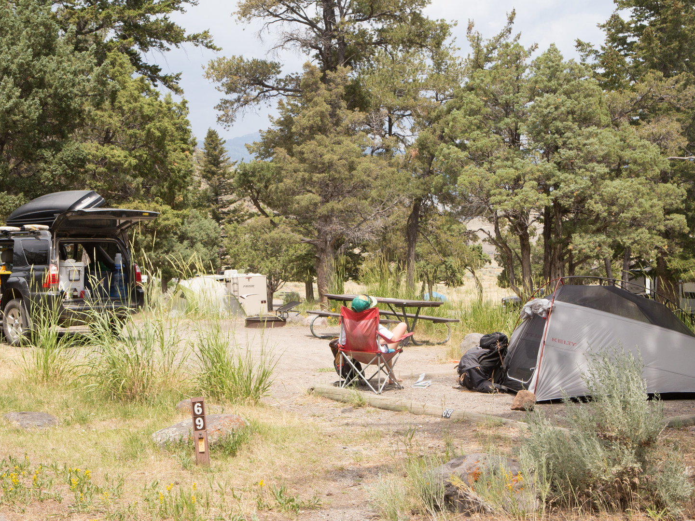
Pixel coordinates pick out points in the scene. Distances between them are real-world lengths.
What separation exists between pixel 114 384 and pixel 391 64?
2051 centimetres

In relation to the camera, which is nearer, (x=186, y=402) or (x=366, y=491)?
(x=366, y=491)

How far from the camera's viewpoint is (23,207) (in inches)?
400

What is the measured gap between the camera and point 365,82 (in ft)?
79.2

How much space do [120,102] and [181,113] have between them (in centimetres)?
350

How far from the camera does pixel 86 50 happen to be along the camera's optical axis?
69.5ft

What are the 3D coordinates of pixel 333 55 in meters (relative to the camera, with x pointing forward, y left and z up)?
(24.87, 0.60, 8.63)

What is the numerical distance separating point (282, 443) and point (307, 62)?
1875 centimetres

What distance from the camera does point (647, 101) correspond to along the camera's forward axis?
2133cm

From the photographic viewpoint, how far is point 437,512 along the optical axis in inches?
131

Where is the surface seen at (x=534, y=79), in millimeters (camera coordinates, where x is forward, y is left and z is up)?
(19895, -6257, 6078)

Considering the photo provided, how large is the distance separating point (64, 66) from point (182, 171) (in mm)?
6063

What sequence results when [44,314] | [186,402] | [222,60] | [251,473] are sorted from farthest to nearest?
[222,60] > [44,314] > [186,402] > [251,473]

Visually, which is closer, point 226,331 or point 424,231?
point 226,331

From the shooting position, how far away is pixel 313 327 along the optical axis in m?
13.1

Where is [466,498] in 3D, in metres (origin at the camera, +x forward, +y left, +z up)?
(3.32, -0.67, -1.33)

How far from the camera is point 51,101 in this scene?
16.6m

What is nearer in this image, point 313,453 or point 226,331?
point 313,453

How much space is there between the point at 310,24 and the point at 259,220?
9567 mm

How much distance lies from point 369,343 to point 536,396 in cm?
189

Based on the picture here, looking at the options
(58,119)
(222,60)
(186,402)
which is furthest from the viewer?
(222,60)

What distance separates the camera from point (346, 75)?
21.8m

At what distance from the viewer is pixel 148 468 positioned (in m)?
4.20
